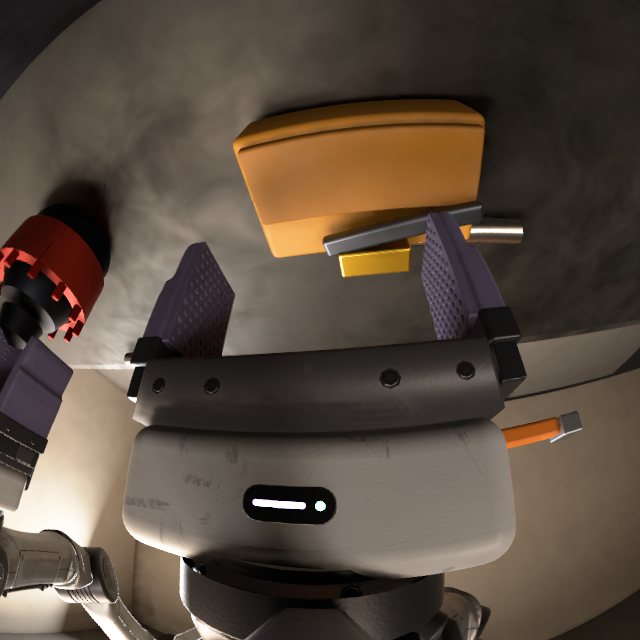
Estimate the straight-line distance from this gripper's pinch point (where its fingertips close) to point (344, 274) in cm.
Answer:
6.0

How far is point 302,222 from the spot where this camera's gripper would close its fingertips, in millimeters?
58

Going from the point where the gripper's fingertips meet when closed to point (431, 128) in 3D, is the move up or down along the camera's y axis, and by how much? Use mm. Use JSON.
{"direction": "up", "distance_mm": 66}

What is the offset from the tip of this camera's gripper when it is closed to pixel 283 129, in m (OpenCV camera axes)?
(-0.018, -0.070, 0.001)

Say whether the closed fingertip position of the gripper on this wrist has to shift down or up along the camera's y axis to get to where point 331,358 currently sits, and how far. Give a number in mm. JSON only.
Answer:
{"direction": "down", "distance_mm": 37}

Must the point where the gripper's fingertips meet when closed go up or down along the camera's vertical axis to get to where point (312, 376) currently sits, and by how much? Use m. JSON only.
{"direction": "down", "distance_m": 0.041}

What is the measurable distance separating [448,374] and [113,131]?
256 millimetres

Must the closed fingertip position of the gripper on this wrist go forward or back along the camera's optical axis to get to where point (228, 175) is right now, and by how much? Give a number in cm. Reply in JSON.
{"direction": "forward", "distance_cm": 6.3}

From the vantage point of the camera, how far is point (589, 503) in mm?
1840

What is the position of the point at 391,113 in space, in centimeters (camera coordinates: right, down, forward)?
(3.6, -10.5, 12.0)

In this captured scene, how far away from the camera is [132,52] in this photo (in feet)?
0.343

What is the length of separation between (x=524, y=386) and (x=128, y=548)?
5.005m

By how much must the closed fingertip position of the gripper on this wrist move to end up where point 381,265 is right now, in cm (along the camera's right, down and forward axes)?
(3.9, -0.6, 5.0)

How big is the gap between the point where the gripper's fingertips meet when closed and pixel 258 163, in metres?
0.062

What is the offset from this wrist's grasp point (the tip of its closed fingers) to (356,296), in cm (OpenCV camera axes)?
(3.8, 0.5, 16.8)

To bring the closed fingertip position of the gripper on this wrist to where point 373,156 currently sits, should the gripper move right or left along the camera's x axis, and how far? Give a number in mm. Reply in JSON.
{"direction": "right", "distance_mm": 28}

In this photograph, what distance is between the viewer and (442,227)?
0.326 feet

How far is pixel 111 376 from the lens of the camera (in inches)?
105.00

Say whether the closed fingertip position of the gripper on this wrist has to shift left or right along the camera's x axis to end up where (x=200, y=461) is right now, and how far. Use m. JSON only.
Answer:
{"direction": "left", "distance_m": 0.026}

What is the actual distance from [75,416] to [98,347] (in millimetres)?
2902
